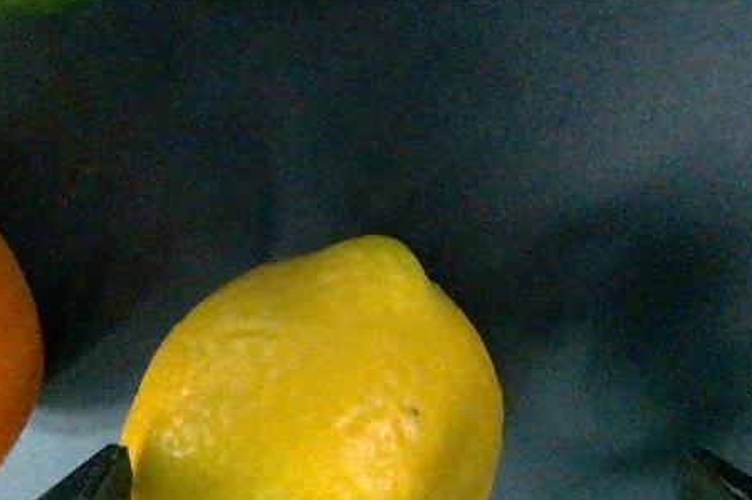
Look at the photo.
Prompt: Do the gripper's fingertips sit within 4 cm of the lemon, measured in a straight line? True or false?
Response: true

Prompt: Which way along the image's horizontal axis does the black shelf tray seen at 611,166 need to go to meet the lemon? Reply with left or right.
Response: left

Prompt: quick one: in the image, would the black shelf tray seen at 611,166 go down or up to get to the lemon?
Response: down

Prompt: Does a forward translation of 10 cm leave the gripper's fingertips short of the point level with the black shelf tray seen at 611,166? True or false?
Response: false

